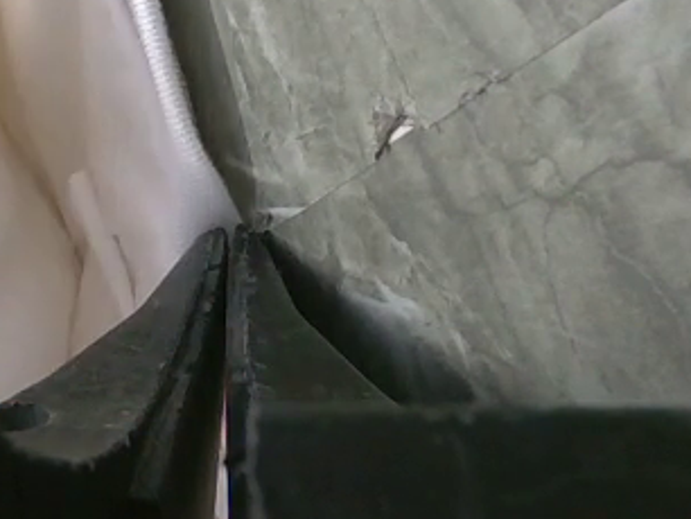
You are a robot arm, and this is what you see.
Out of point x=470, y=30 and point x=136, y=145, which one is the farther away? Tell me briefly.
Measured from the camera, the farther of point x=470, y=30 and point x=136, y=145 is point x=136, y=145.
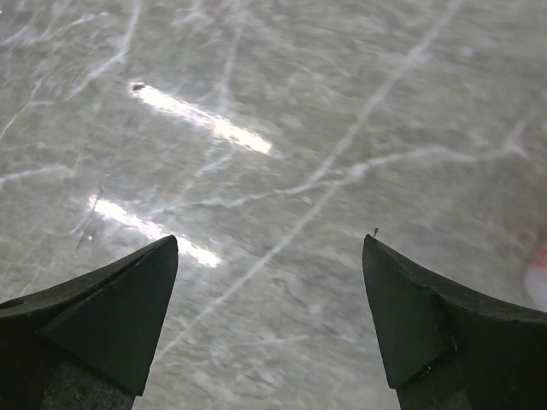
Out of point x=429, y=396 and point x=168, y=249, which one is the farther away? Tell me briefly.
Measured from the camera, the farther of point x=429, y=396 and point x=168, y=249 is point x=168, y=249.
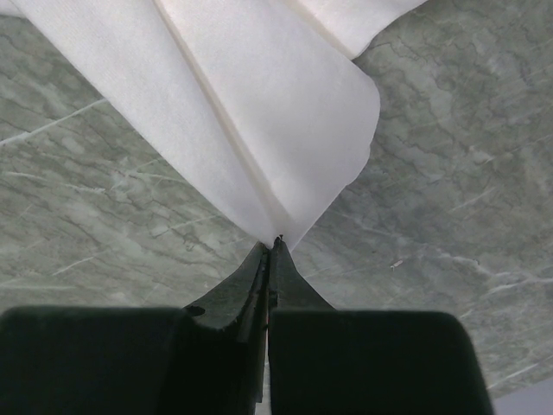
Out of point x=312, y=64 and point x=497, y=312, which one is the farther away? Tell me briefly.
Measured from the camera, the farther of point x=312, y=64 and point x=497, y=312 is point x=497, y=312.
